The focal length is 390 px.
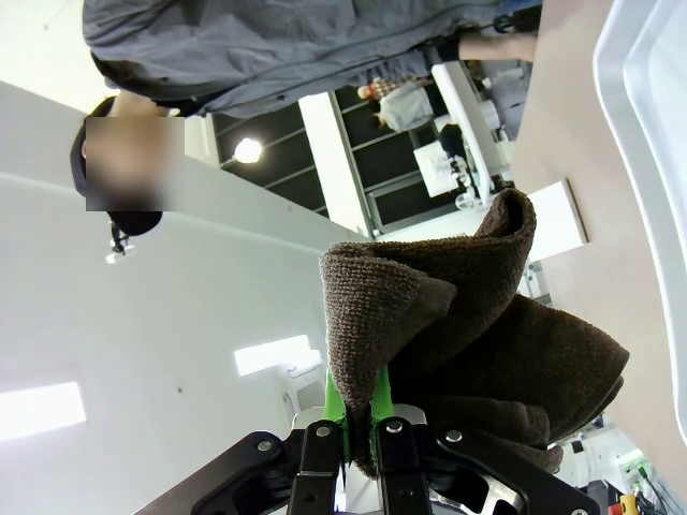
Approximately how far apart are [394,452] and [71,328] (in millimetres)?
1870

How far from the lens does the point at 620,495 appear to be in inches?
28.01

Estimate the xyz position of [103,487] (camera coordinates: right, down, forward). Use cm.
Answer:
(-107.1, 99.6, 131.6)

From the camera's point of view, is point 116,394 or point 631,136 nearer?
point 631,136

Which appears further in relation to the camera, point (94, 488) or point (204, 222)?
point (204, 222)

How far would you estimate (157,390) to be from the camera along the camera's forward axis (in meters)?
1.827

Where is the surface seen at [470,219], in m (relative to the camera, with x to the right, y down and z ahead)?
(2.113, -0.761, 6.208)

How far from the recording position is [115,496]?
1352 mm

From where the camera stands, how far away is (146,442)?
163.9cm

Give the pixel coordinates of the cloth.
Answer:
(461, 334)

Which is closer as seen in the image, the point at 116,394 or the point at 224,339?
the point at 116,394

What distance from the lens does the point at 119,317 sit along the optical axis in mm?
1746

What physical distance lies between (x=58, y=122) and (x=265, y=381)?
2170 millimetres

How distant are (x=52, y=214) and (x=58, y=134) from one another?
454 millimetres

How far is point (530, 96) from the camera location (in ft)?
1.882

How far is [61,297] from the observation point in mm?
1463

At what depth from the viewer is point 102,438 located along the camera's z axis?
1424 mm

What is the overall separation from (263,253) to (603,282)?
9.748 ft
